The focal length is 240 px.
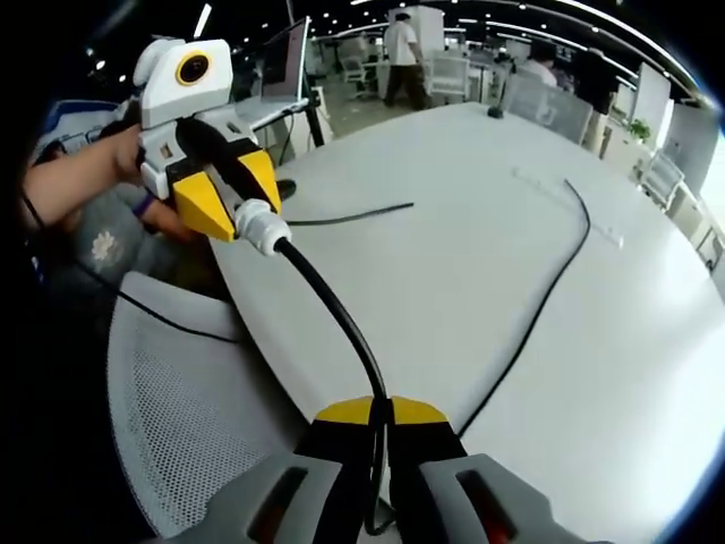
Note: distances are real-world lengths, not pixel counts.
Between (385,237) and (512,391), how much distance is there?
265 millimetres

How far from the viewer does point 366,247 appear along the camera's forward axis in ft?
1.112

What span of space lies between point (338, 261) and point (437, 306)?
5.81 inches

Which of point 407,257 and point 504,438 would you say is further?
point 407,257

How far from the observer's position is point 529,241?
12.55 inches

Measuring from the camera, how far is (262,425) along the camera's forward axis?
20.3cm

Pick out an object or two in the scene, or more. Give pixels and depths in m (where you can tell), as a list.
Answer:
- gland (262,227): 0.098 m
- cable (344,321)

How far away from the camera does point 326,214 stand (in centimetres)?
39.2

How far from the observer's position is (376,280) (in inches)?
12.01

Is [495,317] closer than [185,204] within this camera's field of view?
No

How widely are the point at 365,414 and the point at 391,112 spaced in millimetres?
3838

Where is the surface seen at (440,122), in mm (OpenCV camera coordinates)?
(217, -515, 633)

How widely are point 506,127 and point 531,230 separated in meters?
0.588

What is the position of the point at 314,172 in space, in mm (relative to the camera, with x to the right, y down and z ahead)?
(-131, -244, 487)

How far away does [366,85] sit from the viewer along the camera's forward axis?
3.363m

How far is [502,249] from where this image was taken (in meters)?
0.315

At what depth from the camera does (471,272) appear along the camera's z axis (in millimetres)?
298

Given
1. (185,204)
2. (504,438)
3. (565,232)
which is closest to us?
(185,204)
